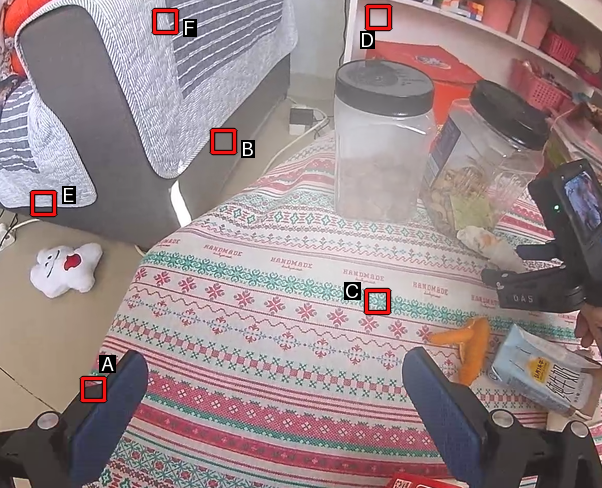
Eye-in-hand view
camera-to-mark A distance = 7.0 centimeters.
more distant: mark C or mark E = Mark E.
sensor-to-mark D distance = 82.7 centimeters.
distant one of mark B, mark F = Mark B.
